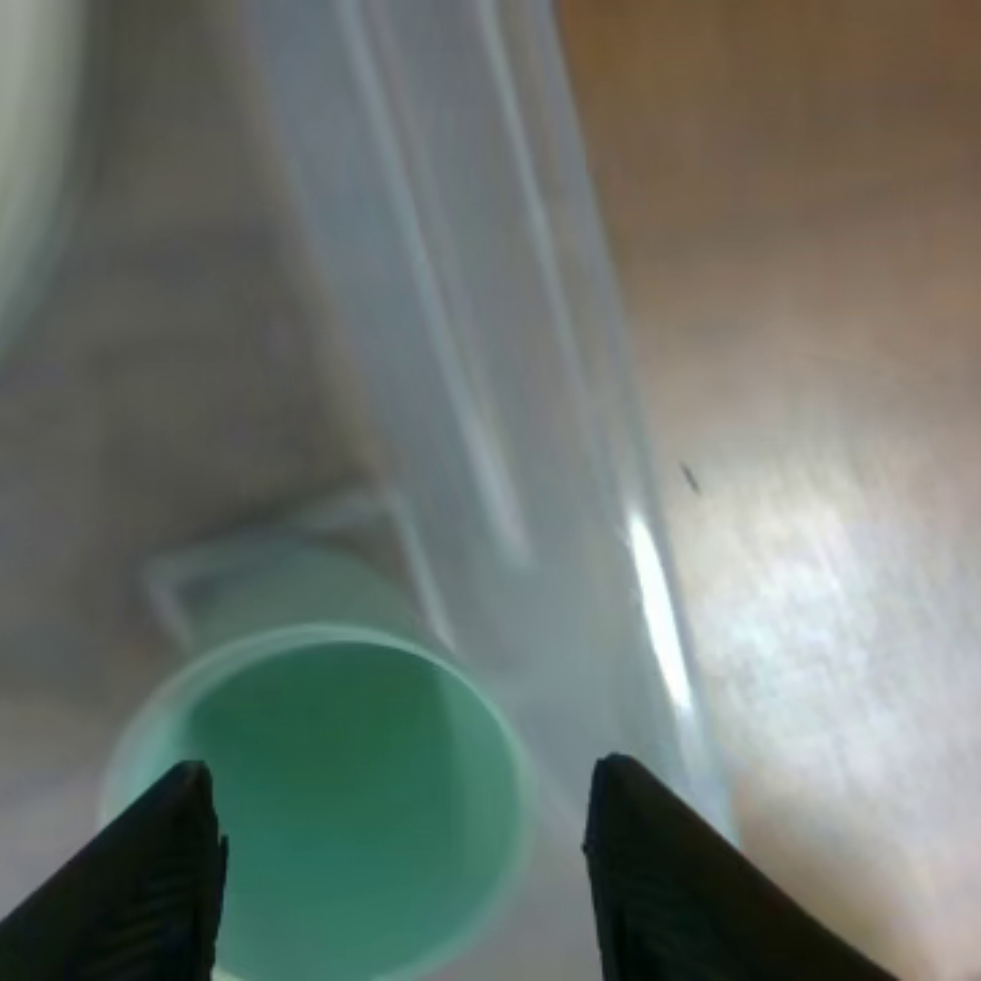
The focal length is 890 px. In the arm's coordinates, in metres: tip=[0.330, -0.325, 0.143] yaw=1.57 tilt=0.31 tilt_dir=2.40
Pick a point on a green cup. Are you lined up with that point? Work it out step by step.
Green cup: at (352, 745)
Where the gripper would land: (288, 494)
Error right in the picture ~ 0.021 m
Error up in the picture ~ -0.087 m
Picture right, in the arm's axes = (cos(yaw), sin(yaw)) = (cos(1.57), sin(1.57)) = (0.001, 1.000)
Picture up, in the arm's axes = (-sin(yaw), cos(yaw)) = (-1.000, 0.001)
Move = error right * picture right + error up * picture up = 0.021 * (0.001, 1.000) + (-0.087) * (-1.000, 0.001) = (0.087, 0.021) m
Target = tip + move = (0.330, -0.325) + (0.087, 0.021) = (0.417, -0.304) m
Length of the move = sqrt(0.087**2 + 0.021**2) = 0.089 m
Lined up (within 0.02 m)? 0.089 >= 0.02, so no
